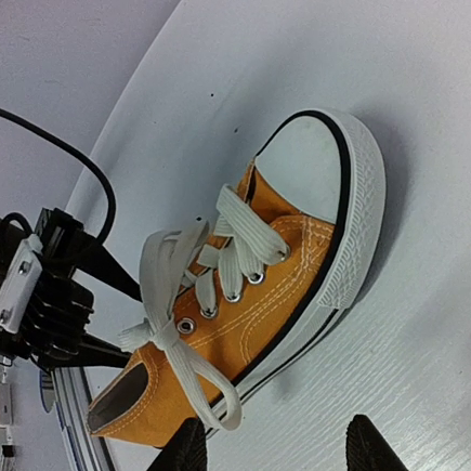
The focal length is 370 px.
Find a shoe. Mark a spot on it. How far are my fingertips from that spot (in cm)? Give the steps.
Where the fingertips would meet: at (285, 429), depth ≈ 9.4 cm
Shoe: at (243, 297), depth ≈ 17.6 cm
Forward = object depth - fingertip depth = 17.6 - 9.4 = 8.2 cm
Right of the fingertips ≈ -1.8 cm
Down from the fingertips ≈ -2.6 cm
Straight-line distance = √(forward² + right² + down²) = √(8.2² + (-1.8)² + (-2.6)²) = 8.8 cm
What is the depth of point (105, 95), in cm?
52.5
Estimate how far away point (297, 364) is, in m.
0.194
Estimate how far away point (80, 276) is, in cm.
44.7
